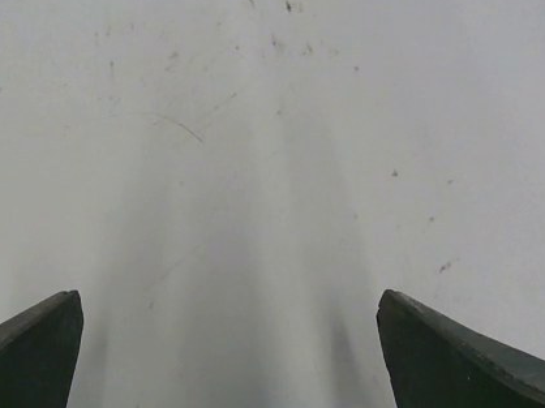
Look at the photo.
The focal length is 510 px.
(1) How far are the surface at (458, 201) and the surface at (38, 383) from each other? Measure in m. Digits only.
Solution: 0.184
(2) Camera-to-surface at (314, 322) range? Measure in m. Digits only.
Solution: 0.200
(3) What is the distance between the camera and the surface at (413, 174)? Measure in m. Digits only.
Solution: 0.238
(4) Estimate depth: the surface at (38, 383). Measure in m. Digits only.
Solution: 0.111
